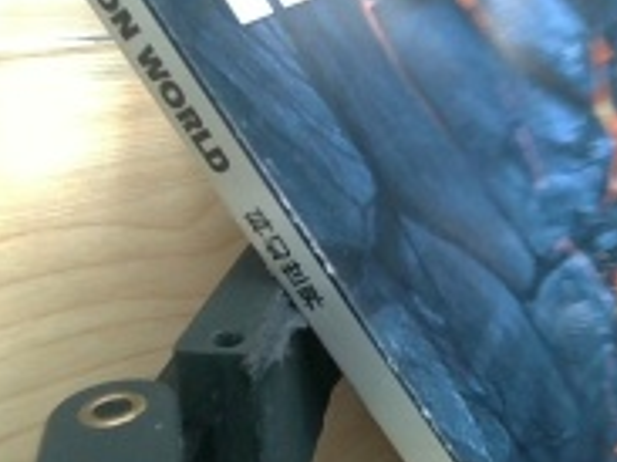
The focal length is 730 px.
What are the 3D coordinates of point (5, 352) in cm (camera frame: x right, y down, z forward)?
(-6.5, 2.7, 17.3)

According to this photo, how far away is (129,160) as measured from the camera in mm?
231

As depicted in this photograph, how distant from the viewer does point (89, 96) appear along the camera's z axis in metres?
0.246

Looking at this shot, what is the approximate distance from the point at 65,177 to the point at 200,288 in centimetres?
5.0

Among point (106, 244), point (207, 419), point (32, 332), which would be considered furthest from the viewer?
point (106, 244)

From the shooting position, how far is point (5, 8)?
265 mm

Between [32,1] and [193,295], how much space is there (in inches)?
5.34

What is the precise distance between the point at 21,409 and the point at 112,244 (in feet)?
0.175

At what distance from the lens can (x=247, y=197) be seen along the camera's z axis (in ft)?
0.265

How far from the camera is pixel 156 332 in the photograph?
7.47 inches

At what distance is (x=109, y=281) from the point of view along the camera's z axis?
0.197 metres

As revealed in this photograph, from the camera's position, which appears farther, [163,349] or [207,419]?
[163,349]

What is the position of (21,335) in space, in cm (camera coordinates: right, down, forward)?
(-6.3, 2.3, 17.7)

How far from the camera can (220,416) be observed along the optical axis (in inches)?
2.72

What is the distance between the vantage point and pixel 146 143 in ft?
0.784

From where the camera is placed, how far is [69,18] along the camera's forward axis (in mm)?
273

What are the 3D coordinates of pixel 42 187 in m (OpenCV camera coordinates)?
(-0.070, -0.012, 0.212)

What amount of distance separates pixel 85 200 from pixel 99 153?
0.022 m

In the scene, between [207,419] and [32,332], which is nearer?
[207,419]

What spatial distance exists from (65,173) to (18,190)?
0.014 metres

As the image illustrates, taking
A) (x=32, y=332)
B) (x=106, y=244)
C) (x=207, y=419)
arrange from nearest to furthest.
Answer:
(x=207, y=419) < (x=32, y=332) < (x=106, y=244)

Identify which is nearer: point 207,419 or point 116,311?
point 207,419

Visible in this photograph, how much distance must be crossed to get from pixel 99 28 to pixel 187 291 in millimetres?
121
